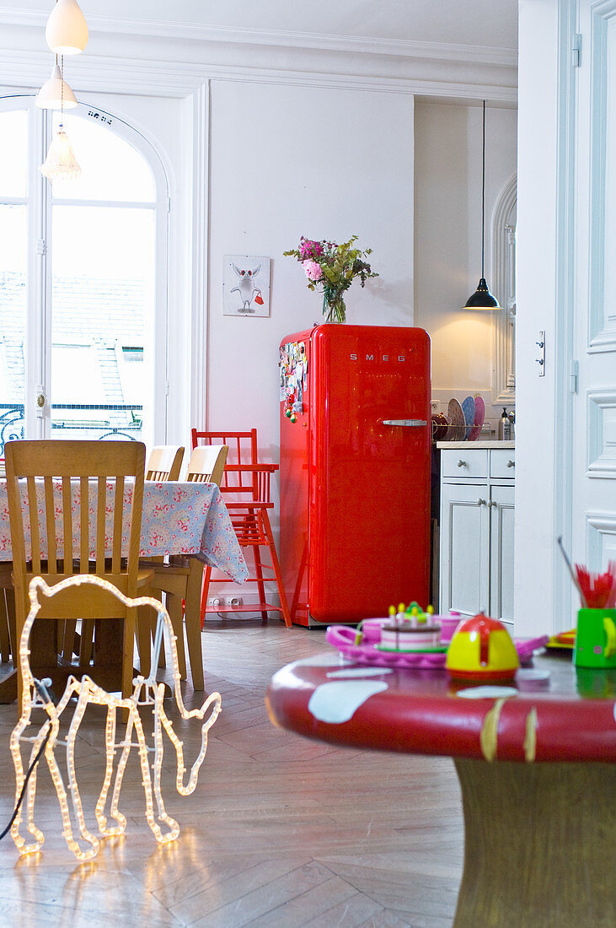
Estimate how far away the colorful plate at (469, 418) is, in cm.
587.1
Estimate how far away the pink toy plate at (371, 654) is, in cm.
131.2
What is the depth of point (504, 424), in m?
5.90
